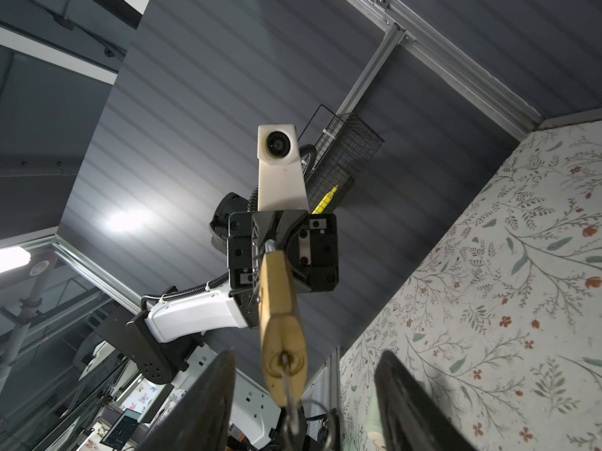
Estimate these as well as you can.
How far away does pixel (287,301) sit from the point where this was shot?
The camera is 9.4 cm from pixel (287,301).
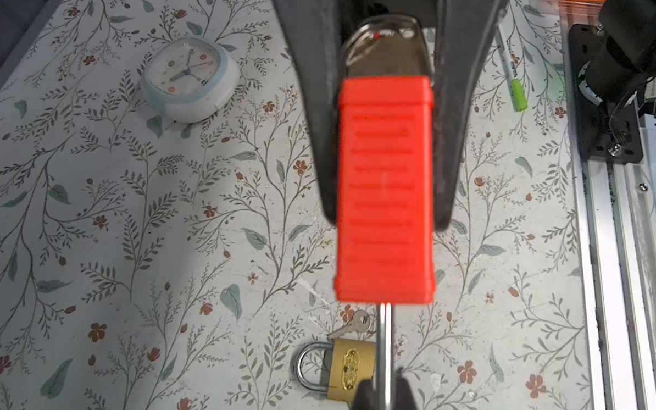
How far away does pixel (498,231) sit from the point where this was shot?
The camera is 37.9 cm from pixel (498,231).
